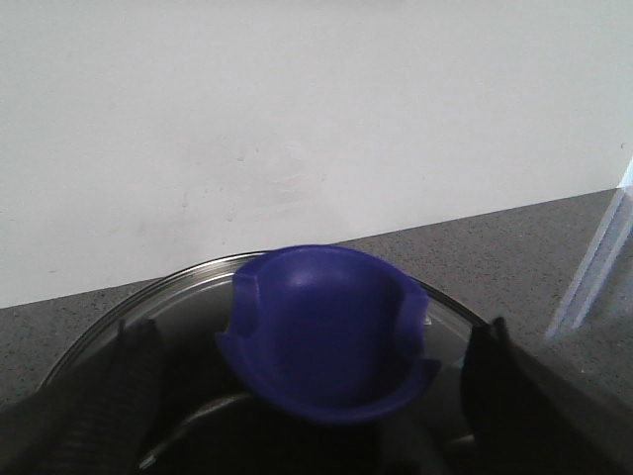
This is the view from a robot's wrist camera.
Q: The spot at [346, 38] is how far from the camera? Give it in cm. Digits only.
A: 38.2
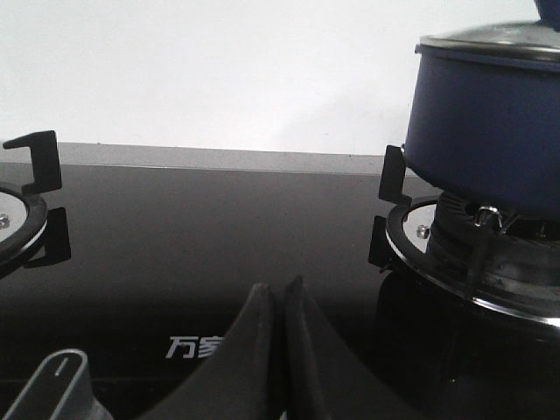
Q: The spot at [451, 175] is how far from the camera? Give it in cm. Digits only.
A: 27.0
